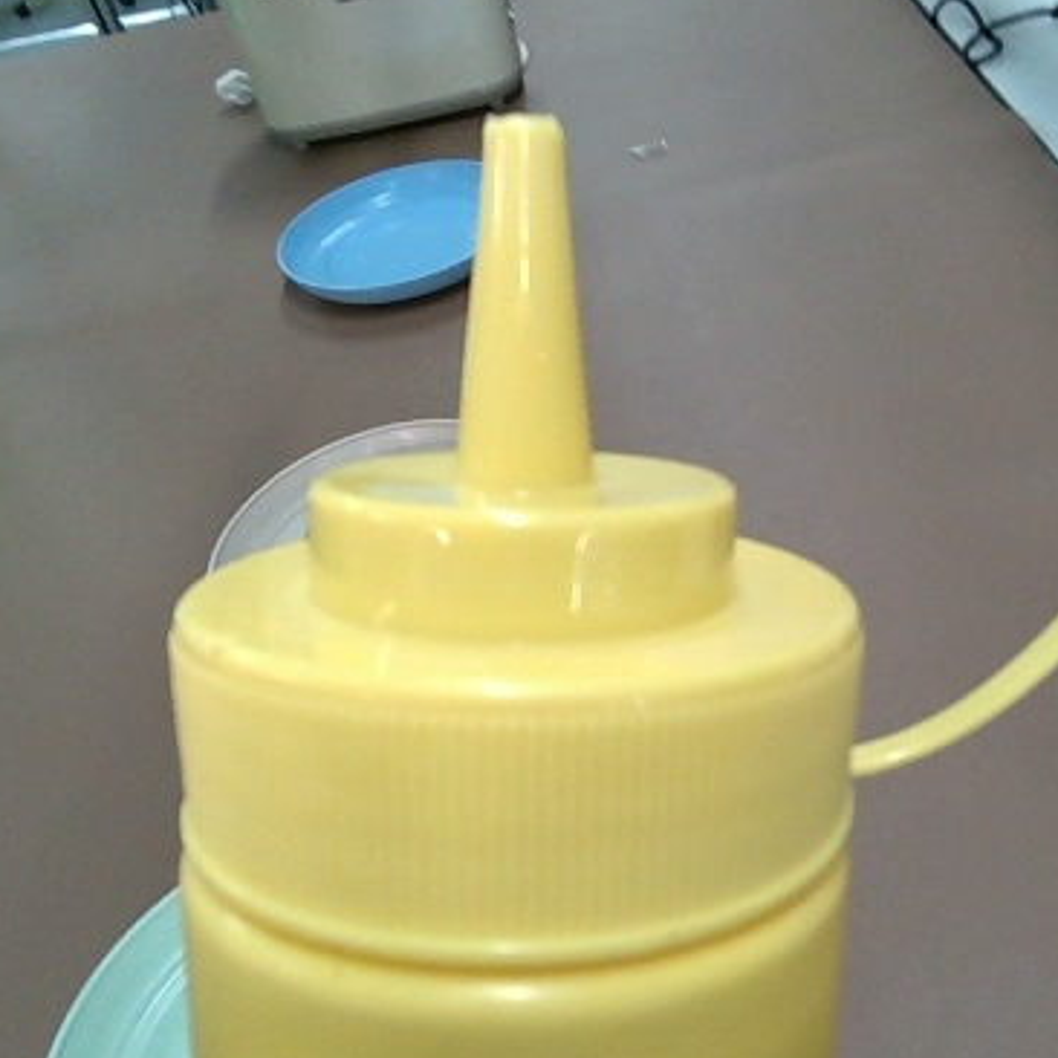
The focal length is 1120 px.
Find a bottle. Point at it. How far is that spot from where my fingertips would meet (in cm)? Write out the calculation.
Where the fingertips would meet: at (554, 1019), depth: about 16.4 cm
Bottle: at (521, 842), depth: about 7.7 cm
Ahead = object depth - fingertip depth = 7.7 - 16.4 = -8.7 cm
Right of the fingertips: about 0.3 cm
Down from the fingertips: about -4.4 cm
Distance = sqrt(ahead^2 + right^2 + down^2) = sqrt((-8.7)^2 + 0.3^2 + (-4.4)^2) = 9.8 cm
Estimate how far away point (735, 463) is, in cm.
64.0
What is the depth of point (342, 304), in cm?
84.2
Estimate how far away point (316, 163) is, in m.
1.041
